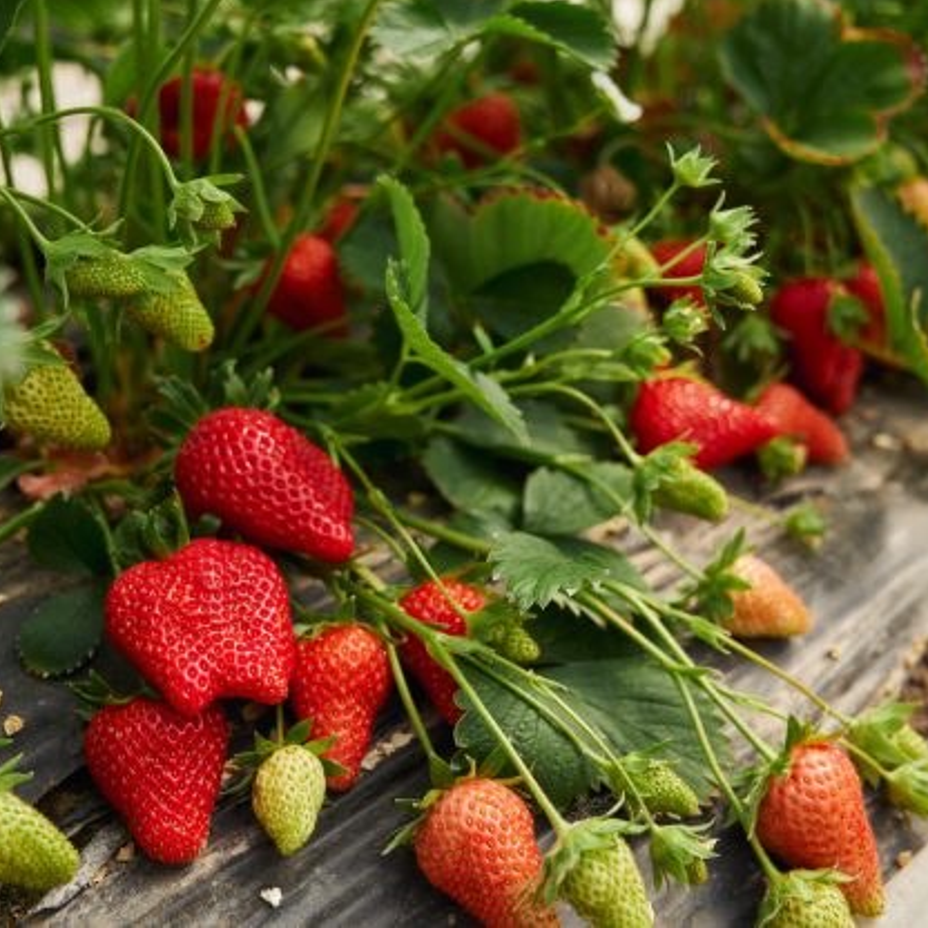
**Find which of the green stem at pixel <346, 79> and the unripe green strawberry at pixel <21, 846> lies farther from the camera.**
The green stem is further away.

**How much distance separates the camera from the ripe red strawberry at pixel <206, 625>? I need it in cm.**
Somewhere near 47 cm.

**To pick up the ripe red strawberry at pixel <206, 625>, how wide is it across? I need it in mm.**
About 41 mm, judging by the image.

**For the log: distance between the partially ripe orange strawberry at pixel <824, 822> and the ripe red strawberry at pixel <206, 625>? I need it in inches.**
Somewhere around 6 in.

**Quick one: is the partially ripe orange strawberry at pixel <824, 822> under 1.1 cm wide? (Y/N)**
N

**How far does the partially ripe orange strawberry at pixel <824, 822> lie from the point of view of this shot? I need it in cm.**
The depth is 47 cm.

